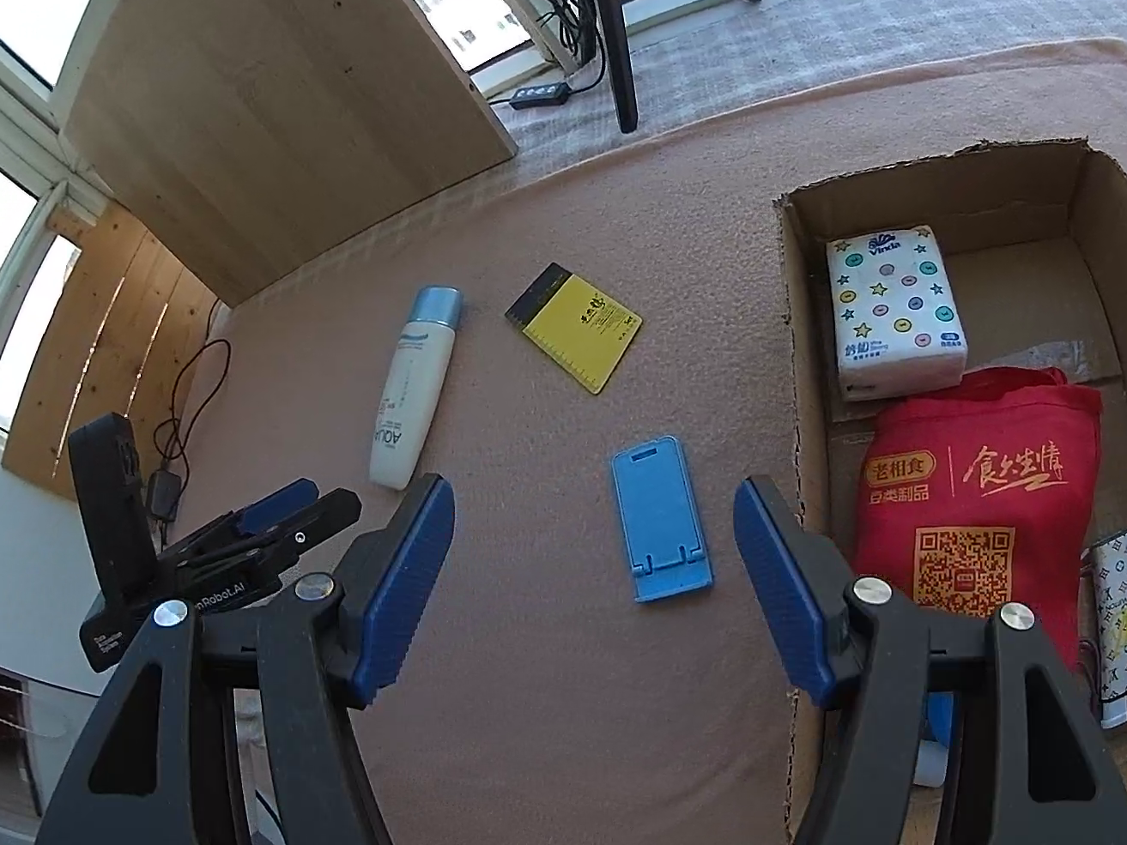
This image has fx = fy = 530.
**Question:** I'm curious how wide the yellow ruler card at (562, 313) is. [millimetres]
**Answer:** ~49mm

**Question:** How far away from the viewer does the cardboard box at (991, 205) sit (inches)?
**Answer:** ~7.4in

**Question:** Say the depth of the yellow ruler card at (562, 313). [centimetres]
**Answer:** ~32.7cm

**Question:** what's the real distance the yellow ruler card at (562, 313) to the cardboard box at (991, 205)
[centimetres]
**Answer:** ~25.0cm

